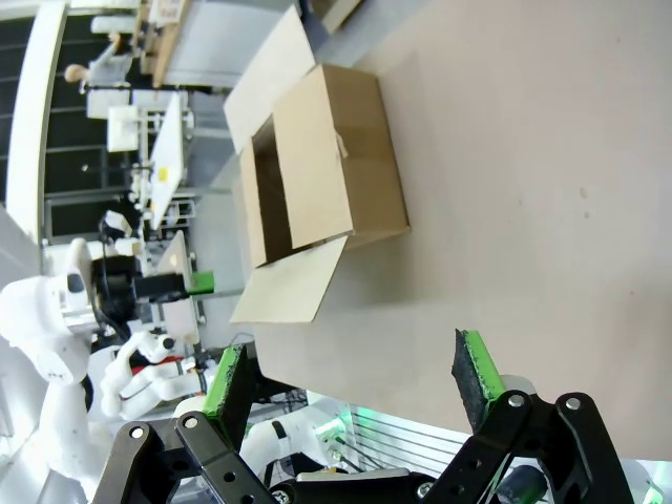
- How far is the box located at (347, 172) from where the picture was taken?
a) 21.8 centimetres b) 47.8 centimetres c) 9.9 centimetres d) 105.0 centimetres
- b
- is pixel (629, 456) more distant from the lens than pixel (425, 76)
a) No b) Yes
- a
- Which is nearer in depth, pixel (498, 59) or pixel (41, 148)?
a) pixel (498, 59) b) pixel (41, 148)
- a
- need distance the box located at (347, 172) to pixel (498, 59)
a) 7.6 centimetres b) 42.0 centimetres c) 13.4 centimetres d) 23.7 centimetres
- d
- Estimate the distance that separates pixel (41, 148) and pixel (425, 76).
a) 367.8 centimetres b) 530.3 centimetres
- b
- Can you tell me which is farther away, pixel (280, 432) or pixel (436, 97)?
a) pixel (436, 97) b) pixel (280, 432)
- b
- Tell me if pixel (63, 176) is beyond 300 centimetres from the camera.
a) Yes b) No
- a
